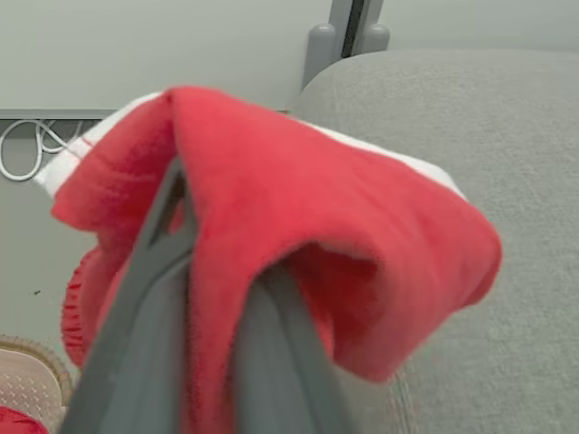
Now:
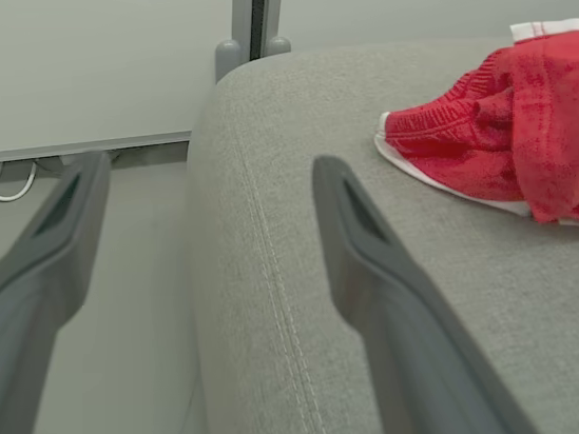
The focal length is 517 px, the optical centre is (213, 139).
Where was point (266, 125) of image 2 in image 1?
[375, 132]
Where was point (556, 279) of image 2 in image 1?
out of view
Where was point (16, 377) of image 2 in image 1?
on the gripper
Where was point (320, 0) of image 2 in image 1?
out of view
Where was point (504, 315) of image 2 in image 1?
out of view
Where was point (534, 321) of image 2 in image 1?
out of view
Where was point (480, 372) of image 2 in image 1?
on the gripper
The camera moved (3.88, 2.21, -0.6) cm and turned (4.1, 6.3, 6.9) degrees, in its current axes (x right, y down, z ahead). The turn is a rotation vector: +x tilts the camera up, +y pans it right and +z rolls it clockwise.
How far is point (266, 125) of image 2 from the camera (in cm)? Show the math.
Match in image 1: (375, 132)
Lens distortion: small
Without the rotation = (375, 132) rotated by (-4.1, -6.3, -6.9) degrees = (315, 153)
Disparity in x = 315 − 266 = 49 px
Pixels from centre = 315 − 213 = 102 px
Depth = (focal length × move right − pixels from centre × move ahead) / disparity = (517 × 3.88 − 102 × (-0.6)) / 49 = (2005.96 − (-61.2)) / 49 = 2067.16 / 49 = 42.2 cm
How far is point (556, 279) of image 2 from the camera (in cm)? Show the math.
Match in image 1: out of view, so can't triangulate
Depth ≈ 26.0 cm
